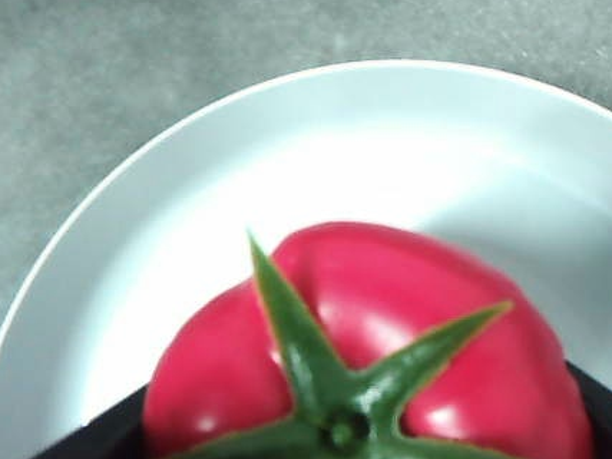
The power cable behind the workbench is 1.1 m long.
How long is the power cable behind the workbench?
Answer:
1.1 m
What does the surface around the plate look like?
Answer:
It is grey with a fine, speckled texture.
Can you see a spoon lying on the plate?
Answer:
No, there isn't one.
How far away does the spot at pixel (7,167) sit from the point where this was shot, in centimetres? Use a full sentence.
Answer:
The z-distance from the camera to the spot at pixel (7,167) is 18.9 cm.
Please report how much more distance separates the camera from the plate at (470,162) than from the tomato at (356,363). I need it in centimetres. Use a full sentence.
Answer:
From the viewpoint, the plate at (470,162) is farther than the tomato at (356,363) by approximately 6.4 cm.
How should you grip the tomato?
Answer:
Gently, so it doesn't get squashed.
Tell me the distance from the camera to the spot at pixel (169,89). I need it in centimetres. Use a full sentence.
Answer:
The spot at pixel (169,89) lies at roughly 18.1 cm from the camera.
